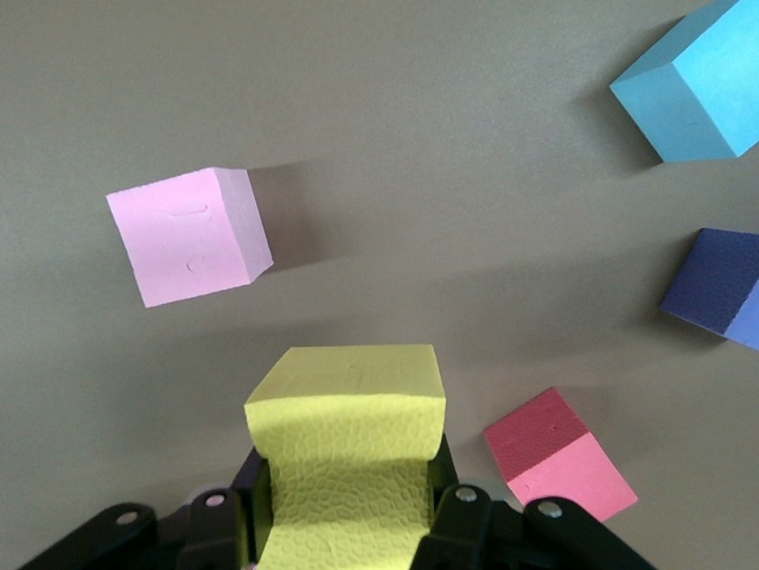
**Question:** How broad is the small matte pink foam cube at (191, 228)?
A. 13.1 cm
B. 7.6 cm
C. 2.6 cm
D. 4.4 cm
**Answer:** B

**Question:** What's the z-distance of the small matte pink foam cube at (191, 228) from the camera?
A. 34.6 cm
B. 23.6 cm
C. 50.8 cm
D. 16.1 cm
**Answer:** B

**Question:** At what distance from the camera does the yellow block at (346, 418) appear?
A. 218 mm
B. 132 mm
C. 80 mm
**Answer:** B

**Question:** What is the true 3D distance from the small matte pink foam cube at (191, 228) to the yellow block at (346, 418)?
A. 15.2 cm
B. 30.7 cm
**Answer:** A

